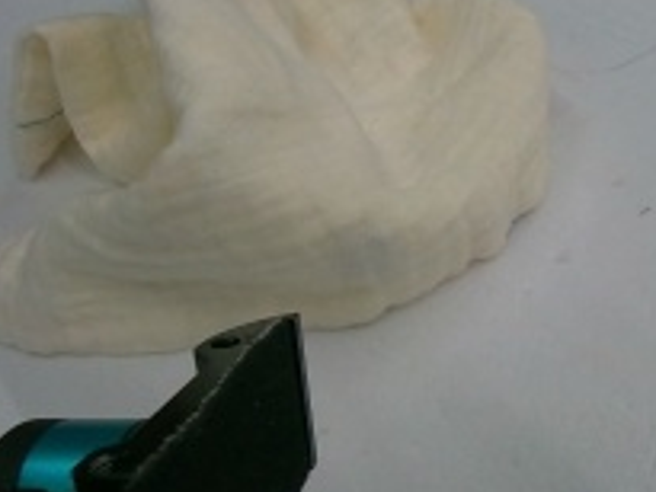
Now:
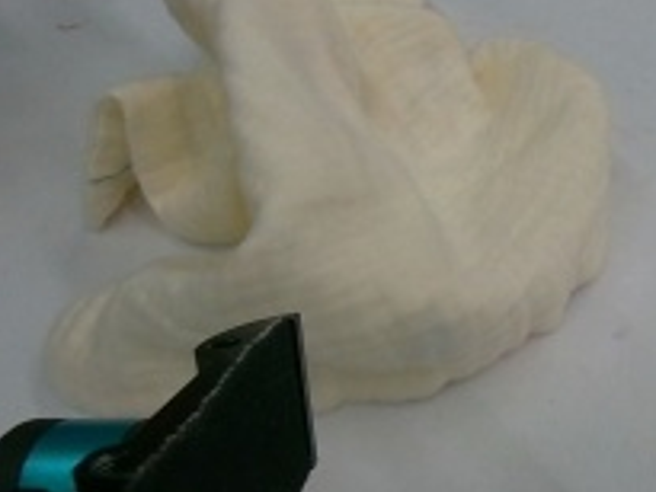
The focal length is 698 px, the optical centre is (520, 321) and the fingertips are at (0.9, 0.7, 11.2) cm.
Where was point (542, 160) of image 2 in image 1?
[480, 91]
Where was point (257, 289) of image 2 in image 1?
[183, 196]
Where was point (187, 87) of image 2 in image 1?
[116, 28]
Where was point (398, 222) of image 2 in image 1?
[331, 139]
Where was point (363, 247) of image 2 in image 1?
[293, 159]
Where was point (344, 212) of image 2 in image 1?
[272, 123]
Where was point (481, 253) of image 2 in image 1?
[418, 175]
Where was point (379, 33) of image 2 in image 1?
out of view
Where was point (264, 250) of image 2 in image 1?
[188, 155]
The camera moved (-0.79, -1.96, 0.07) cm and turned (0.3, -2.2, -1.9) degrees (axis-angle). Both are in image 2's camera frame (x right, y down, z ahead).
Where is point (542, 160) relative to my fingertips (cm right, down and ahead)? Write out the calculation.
In image 1: (480, 91)
Lens distortion: small
With the camera's turn undone = (480, 91) rotated by (-0.3, 2.2, 1.9) degrees = (514, 95)
Parallax in y = 95 - 160 = -65 px
Pixels from centre = 95 - 321 = -226 px
Depth = (focal length · move down - pixels from centre · move ahead) / parallax = (698 · (-1.96) - (-226) · 0.07) / (-65) = (-1368.08 - (-15.82)) / (-65) = -1352.26 / (-65) = 20.8 cm
Right of the camera = (x - centre x) · depth / focal length = (542 - 520) · 20.8 / 698 = 0.7 cm
Down from the camera = (y - centre y) · depth / focal length = (160 - 321) · 20.8 / 698 = -4.8 cm
From the fingertips = (right, down, depth) - fingertips = (0.7, -4.8, 20.8) - (0.9, 0.7, 11.2) = (-0.2, -5.5, 9.6) cm
Would closing now pinch that exact spot? no
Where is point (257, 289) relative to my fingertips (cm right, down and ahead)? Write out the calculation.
In image 1: (183, 196)
Lens distortion: small
With the camera's turn undone = (183, 196) rotated by (-0.3, 2.2, 1.9) degrees = (220, 191)
Parallax in y = 191 - 289 = -98 px
Pixels from centre = 191 - 321 = -130 px
Depth = (focal length · move down - pixels from centre · move ahead) / parallax = (698 · (-1.96) - (-130) · 0.07) / (-98) = (-1368.08 - (-9.1)) / (-98) = -1358.98 / (-98) = 13.9 cm
Right of the camera = (x - centre x) · depth / focal length = (257 - 520) · 13.9 / 698 = -5.2 cm
Down from the camera = (y - centre y) · depth / focal length = (289 - 321) · 13.9 / 698 = -0.6 cm
From the fingertips = (right, down, depth) - fingertips = (-5.2, -0.6, 13.9) - (0.9, 0.7, 11.2) = (-6.1, -1.3, 2.7) cm
Would closing now pinch that exact spot? no
